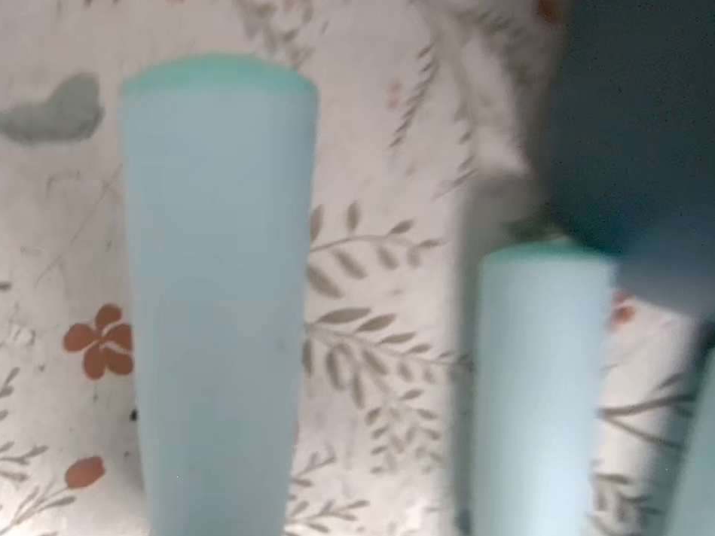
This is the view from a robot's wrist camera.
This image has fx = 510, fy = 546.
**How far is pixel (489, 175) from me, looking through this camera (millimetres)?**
140mm

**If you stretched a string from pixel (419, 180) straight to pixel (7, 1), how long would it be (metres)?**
0.101m

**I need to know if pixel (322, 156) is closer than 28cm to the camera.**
yes

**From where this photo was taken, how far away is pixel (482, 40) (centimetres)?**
13.8cm

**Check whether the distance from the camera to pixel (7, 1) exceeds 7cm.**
yes

